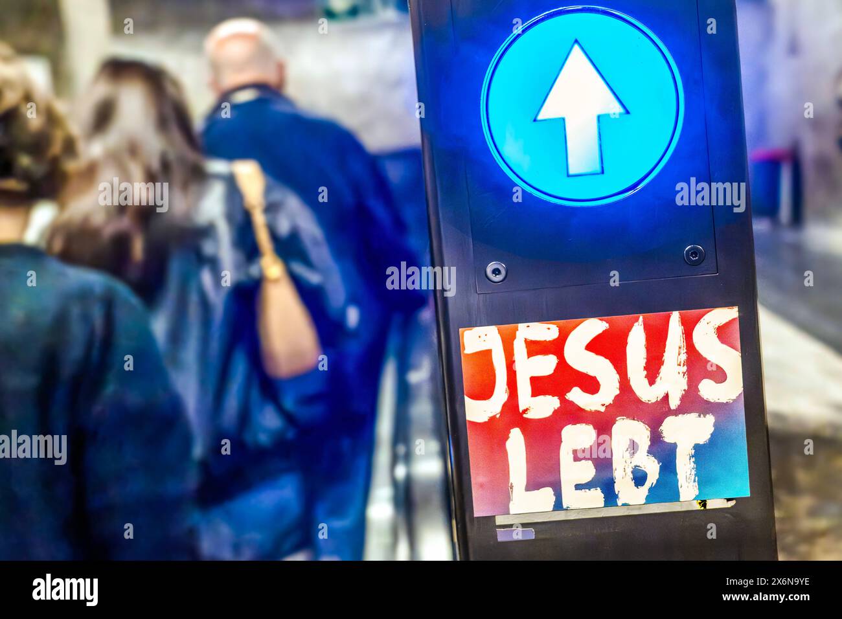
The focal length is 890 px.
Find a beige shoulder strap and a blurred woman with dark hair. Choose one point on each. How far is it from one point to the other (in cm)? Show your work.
Beige shoulder strap: at (256, 212), depth ≈ 181.3 cm
Blurred woman with dark hair: at (207, 292), depth ≈ 181.0 cm
Gap in the image plane ≈ 19.2 cm
Depth gap = 181.3 − 181.0 = 0.3 cm
Straight-line distance = √(gap in the image plane² + depth gap²) = √(19.2² + 0.3²) = 19.2 cm
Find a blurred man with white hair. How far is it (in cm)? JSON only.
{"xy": [350, 246], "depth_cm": 180.2}
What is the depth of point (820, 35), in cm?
165.3
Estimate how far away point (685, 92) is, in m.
1.309
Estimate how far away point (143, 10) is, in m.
1.785
